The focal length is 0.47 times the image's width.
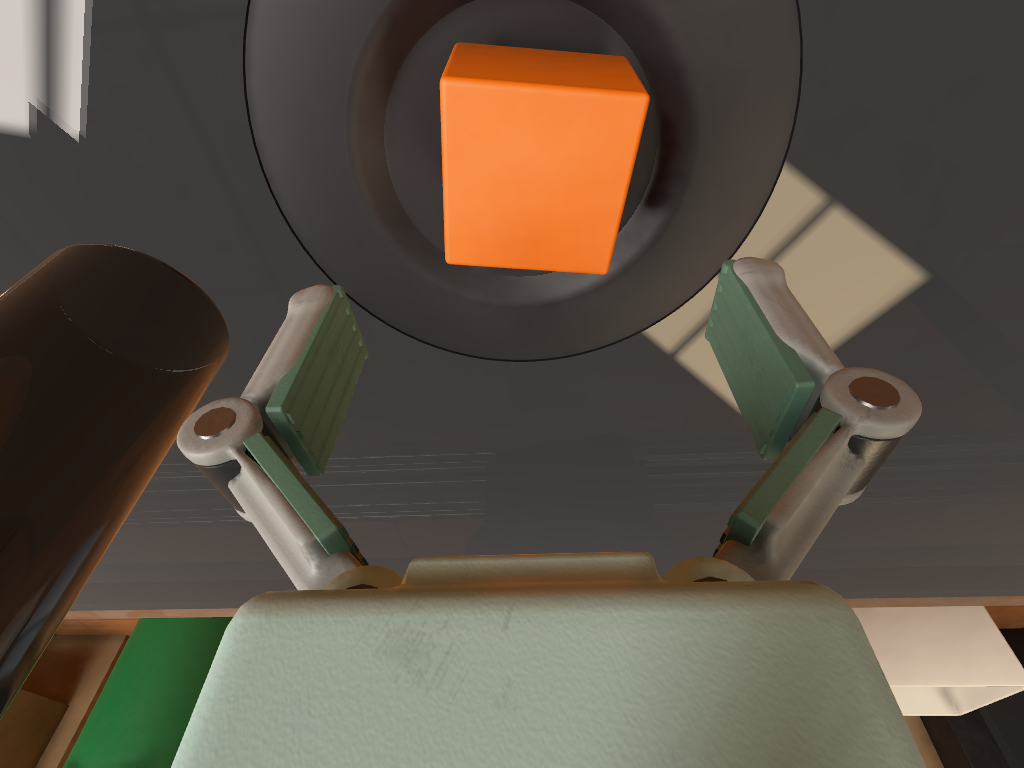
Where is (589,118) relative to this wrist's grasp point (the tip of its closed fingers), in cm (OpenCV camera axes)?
(1.7, -5.7, 0.9)

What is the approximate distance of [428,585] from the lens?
0.198ft

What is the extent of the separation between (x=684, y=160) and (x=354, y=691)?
0.689 ft

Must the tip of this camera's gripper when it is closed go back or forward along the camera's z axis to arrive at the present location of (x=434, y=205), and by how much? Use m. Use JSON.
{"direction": "forward", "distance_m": 0.086}

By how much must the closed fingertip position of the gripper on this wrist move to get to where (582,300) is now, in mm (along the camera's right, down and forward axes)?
(30, -21, 112)

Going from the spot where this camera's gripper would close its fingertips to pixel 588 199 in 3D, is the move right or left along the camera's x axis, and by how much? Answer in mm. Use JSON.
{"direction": "right", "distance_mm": 20}

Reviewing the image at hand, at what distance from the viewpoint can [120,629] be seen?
6.564ft

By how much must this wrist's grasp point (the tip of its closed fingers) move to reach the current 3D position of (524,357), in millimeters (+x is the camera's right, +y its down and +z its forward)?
(2, 6, 138)

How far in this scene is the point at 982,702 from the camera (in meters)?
1.487

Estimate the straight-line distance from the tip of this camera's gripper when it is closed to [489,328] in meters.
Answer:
0.127

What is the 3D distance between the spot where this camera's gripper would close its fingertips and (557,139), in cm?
5.5

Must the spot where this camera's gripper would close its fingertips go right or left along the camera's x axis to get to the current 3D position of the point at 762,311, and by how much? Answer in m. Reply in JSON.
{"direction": "right", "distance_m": 0.049}

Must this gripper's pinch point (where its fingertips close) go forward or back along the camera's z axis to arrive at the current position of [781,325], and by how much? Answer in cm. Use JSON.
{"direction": "back", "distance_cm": 3.2}

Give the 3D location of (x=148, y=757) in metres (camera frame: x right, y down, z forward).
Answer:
(-1.056, 1.085, 1.436)

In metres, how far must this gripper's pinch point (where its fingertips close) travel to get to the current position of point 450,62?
0.081

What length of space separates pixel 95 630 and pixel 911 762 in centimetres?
279.7

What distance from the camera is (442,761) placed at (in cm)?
4.5

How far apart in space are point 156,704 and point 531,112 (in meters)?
2.048

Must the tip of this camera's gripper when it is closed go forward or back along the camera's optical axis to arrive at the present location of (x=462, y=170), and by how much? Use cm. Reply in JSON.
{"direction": "forward", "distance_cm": 2.0}

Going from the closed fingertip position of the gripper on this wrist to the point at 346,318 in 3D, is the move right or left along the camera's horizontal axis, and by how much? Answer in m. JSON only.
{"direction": "left", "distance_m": 0.049}
